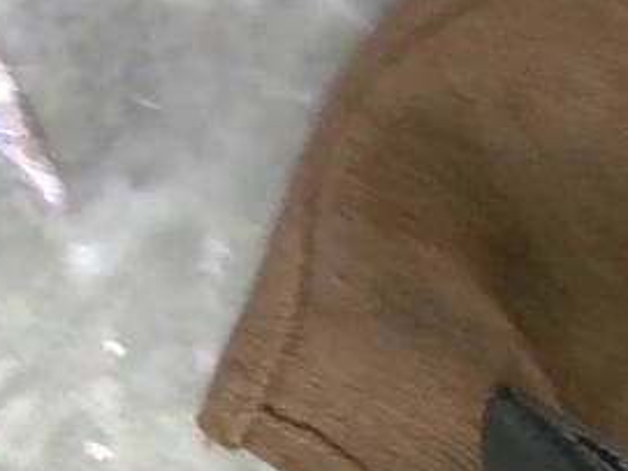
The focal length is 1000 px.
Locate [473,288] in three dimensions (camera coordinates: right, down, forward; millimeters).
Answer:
(25, 9, 162)

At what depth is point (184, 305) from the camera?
7.06 inches

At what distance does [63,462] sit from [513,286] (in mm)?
97

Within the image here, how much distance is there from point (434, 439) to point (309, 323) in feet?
0.095

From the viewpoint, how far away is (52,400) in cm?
19.4

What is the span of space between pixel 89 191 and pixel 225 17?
1.61 inches

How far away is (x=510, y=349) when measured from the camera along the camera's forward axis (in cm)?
16.3

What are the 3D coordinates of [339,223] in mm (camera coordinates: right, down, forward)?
(4, -2, 166)

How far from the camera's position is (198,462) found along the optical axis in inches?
7.34

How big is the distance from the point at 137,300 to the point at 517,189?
71mm

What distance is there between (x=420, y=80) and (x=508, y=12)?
0.64 inches

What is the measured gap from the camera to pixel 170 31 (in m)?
0.167

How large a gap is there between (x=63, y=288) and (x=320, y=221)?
53 mm

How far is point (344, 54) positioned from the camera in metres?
0.160

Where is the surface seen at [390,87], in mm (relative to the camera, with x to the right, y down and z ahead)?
(12, -23, 159)

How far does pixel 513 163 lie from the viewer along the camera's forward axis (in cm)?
15.6

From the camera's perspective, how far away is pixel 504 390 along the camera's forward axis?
14.4 centimetres

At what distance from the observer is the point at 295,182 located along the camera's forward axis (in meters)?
0.167
